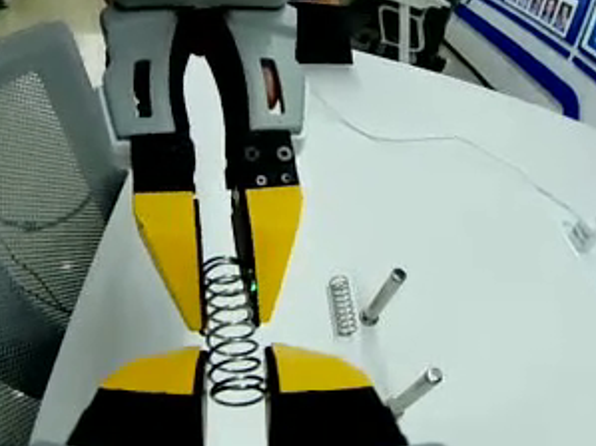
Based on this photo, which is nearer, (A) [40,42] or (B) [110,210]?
(A) [40,42]

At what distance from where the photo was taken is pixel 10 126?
25.3 cm

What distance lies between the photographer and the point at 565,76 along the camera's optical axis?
7.877 ft

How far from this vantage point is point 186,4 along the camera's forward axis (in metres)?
0.147

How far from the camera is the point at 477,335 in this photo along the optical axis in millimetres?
351

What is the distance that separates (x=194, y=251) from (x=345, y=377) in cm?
7.0

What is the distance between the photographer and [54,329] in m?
0.314

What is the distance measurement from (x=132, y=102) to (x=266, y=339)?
209mm

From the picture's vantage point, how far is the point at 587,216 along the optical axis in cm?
58.1

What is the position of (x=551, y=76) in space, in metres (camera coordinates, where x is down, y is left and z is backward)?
(-0.959, -1.903, -2.548)

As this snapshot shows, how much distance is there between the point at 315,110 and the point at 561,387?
470 mm

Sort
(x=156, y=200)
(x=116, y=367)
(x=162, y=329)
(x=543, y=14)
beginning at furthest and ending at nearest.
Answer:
(x=543, y=14) → (x=162, y=329) → (x=116, y=367) → (x=156, y=200)

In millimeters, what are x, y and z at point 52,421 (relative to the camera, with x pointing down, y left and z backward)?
(129, 140, -204)

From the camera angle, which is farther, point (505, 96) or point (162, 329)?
point (505, 96)

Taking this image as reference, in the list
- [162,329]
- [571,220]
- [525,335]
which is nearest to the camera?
[162,329]

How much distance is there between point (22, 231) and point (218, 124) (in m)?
0.272

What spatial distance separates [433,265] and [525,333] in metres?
0.123

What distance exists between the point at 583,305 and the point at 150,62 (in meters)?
0.517

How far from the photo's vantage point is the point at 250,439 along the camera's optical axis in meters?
0.241

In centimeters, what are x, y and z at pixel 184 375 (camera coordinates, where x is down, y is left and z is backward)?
(3.7, 2.5, -9.2)

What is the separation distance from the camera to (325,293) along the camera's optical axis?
346 millimetres

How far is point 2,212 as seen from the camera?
10.10 inches
